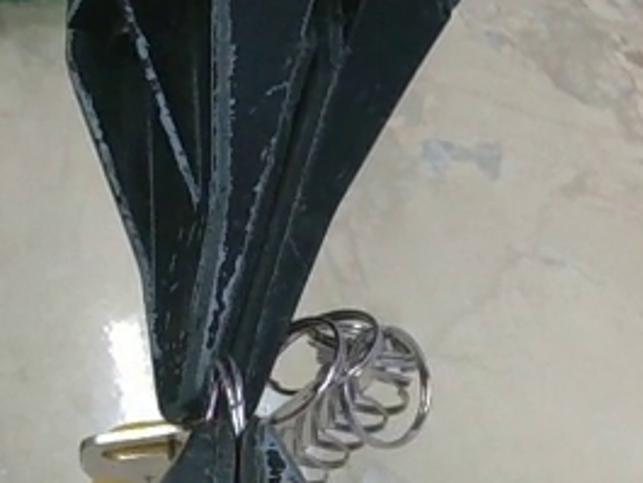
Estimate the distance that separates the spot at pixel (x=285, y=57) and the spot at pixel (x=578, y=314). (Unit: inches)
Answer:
I'd say 18.6 inches.
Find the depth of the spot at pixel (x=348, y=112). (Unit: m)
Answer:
About 0.149 meters.
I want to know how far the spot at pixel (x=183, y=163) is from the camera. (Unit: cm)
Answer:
Its depth is about 16.2 centimeters.
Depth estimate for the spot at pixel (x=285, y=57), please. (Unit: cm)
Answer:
The spot at pixel (x=285, y=57) sits about 14.3 centimeters away.
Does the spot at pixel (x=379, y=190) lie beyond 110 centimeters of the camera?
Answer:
Nope
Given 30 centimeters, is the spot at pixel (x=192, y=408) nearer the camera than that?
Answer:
Yep
